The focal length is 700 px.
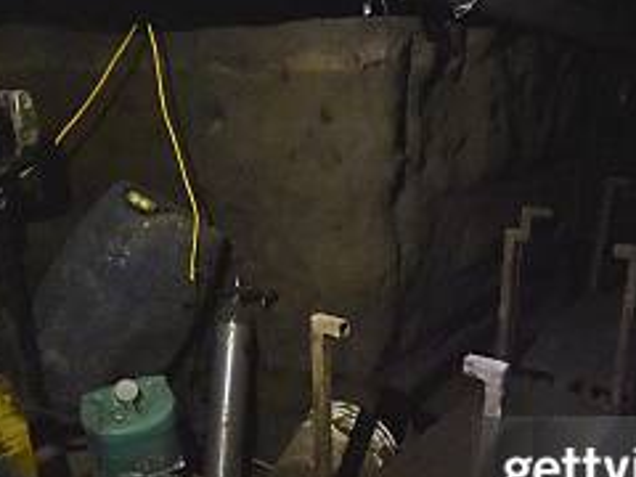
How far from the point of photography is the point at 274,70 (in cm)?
444

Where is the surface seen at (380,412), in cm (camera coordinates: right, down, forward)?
(42, 118, 458)

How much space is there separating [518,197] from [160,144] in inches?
113

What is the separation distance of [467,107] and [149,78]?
217cm

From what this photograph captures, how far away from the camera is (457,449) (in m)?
3.79

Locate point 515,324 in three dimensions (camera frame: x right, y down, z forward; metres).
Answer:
(1.36, 0.61, 4.71)

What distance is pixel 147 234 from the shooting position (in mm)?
4510

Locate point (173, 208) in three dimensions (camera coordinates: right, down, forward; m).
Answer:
(-0.96, -0.18, 4.72)

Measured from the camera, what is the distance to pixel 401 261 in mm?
4579

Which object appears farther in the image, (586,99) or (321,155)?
(586,99)

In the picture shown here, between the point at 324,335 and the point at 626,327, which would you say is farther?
the point at 626,327

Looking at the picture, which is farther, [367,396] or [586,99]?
[586,99]

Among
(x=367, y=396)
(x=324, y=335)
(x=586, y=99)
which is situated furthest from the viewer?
(x=586, y=99)

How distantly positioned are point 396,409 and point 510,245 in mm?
1319

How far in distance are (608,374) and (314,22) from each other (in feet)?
9.72

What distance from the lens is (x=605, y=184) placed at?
6.52 meters

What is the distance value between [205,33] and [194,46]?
0.36 feet

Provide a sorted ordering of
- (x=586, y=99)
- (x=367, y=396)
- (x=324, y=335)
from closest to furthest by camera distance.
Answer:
(x=324, y=335)
(x=367, y=396)
(x=586, y=99)

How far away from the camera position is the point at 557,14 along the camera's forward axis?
192 inches

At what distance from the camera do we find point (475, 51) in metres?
4.85

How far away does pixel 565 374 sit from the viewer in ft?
15.3

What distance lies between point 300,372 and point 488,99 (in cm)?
235

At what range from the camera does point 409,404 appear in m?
4.64
